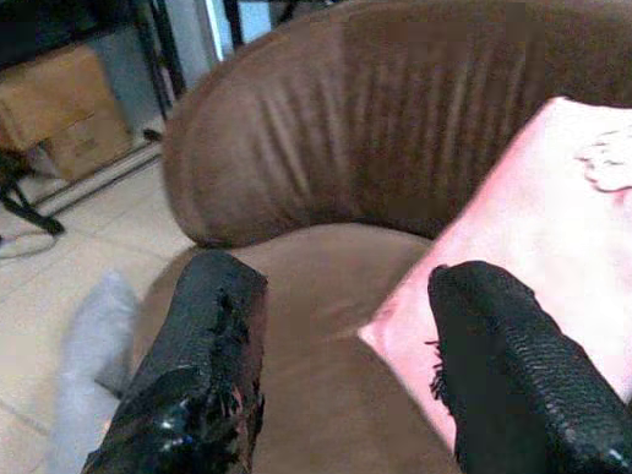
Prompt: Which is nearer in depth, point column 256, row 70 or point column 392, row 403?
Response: Point column 392, row 403 is in front.

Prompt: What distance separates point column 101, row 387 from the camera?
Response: Estimated at 68.3 cm.

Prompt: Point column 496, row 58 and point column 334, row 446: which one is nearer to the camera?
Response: Point column 334, row 446 is closer to the camera.

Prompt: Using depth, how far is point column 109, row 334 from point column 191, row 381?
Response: About 76.7 cm, straight-line.

